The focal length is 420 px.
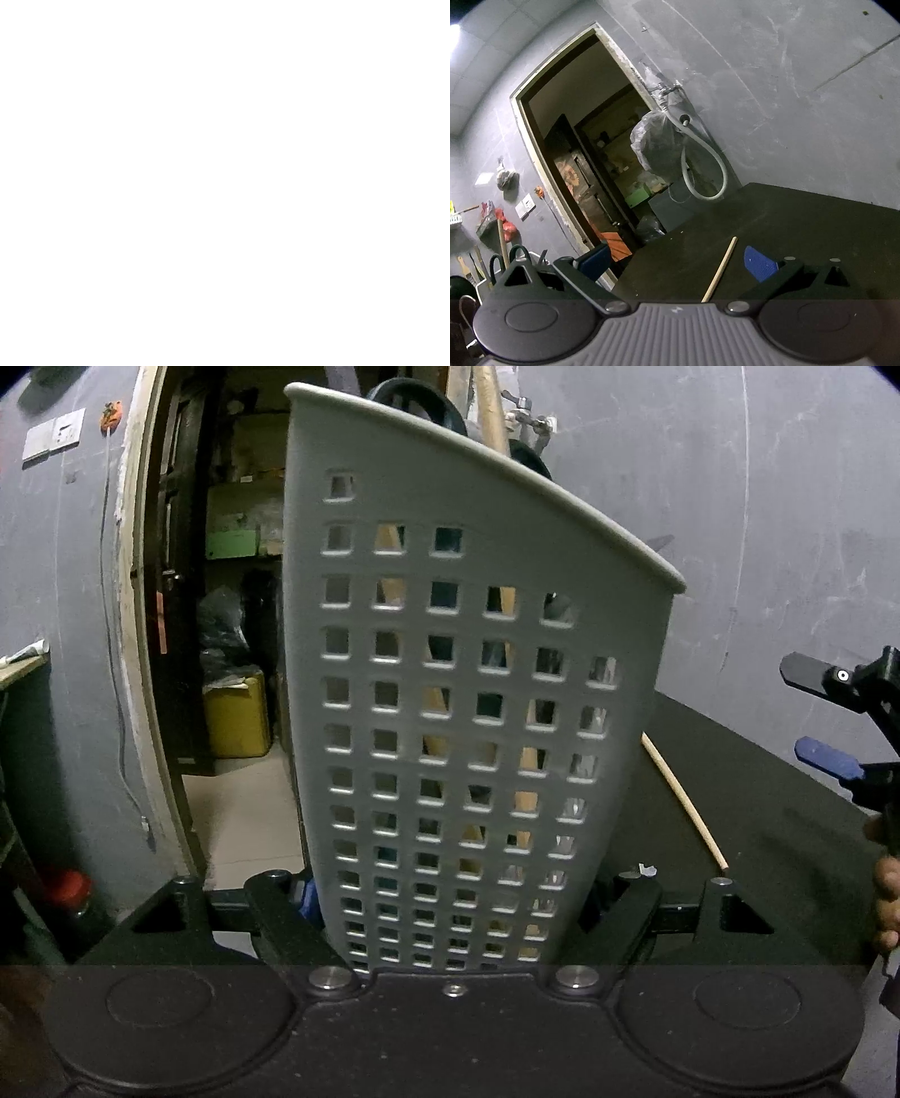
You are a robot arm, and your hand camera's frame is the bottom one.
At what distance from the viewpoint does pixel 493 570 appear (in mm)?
64

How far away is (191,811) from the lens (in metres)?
1.360

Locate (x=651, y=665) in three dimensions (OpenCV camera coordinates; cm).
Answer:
(3.6, -1.6, 7.0)

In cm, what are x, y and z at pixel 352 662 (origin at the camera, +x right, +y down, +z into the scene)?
(-1.8, -1.7, 7.5)

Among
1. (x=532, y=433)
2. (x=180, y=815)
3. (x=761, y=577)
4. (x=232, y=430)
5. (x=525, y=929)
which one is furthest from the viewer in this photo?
(x=232, y=430)

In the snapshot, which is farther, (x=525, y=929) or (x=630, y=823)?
(x=630, y=823)

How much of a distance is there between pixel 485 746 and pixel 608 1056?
0.193 feet

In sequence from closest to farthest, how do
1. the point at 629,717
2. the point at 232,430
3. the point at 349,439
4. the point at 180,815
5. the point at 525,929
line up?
the point at 349,439 < the point at 629,717 < the point at 525,929 < the point at 180,815 < the point at 232,430

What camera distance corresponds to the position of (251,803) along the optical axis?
1.450 metres

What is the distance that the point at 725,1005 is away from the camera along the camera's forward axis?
0.043m

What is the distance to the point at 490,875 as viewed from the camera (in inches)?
3.89

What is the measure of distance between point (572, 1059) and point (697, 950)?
3.7cm

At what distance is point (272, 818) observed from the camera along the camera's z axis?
4.550 feet

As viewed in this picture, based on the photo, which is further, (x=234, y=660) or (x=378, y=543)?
(x=234, y=660)

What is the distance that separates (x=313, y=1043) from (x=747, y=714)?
0.545m

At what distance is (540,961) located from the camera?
11.4 centimetres

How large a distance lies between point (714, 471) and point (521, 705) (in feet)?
1.901

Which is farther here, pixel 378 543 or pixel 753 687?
pixel 753 687

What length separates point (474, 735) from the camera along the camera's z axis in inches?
3.12

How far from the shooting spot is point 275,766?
1.703 meters

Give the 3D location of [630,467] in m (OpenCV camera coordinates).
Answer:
(0.282, -0.454, 0.514)

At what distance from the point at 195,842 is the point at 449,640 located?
1.243 m

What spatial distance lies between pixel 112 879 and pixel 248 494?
178.9 cm
